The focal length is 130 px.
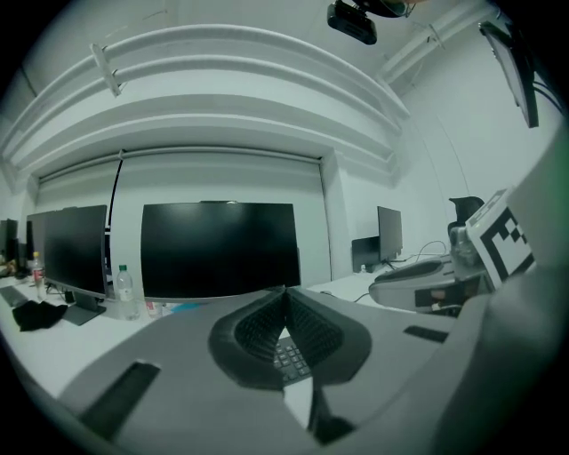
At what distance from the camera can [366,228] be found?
3.298 ft

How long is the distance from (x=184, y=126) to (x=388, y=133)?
2.133 metres

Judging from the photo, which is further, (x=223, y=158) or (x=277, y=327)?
(x=223, y=158)

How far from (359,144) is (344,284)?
1.319 m

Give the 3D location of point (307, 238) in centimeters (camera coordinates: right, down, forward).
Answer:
(17.5, 9.7, 101.9)

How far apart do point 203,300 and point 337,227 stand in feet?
3.165

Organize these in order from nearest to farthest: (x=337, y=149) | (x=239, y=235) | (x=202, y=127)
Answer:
(x=239, y=235), (x=202, y=127), (x=337, y=149)

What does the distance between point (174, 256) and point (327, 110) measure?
1.360m

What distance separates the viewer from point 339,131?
998 millimetres

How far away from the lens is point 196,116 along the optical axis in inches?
23.20

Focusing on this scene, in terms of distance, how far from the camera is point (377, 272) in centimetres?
80.0

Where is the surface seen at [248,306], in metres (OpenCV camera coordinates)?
(-0.022, 0.050, 0.075)

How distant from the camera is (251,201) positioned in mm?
880

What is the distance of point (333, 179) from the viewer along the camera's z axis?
40.08 inches

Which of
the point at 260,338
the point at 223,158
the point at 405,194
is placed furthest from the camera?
the point at 405,194

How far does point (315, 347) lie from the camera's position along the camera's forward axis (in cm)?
6.6

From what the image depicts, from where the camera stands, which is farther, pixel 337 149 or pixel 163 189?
pixel 337 149

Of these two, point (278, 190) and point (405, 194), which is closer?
point (278, 190)

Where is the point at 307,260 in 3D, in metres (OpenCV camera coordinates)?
(0.175, 0.268, 1.002)

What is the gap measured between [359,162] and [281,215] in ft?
3.689

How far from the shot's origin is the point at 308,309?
7.6 centimetres

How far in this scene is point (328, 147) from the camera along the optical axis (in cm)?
96.8

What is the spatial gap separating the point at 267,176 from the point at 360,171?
84.5 cm
